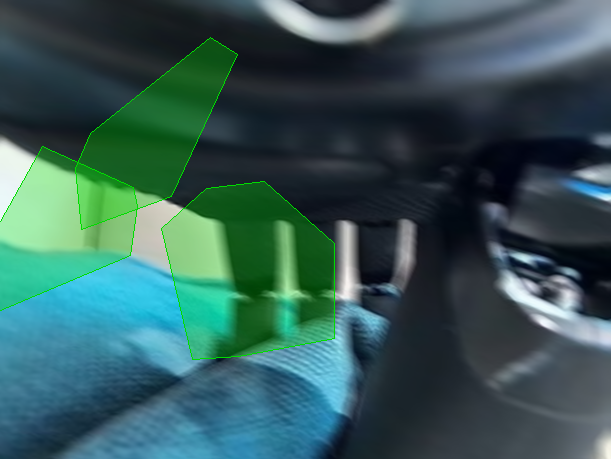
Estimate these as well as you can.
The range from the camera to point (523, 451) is 0.061 m.
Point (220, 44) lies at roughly 0.054 m from the camera.
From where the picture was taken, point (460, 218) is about 0.065 m away.
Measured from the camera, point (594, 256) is 0.064 m away.
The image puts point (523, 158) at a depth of 0.062 m.
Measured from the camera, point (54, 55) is 0.057 m away.
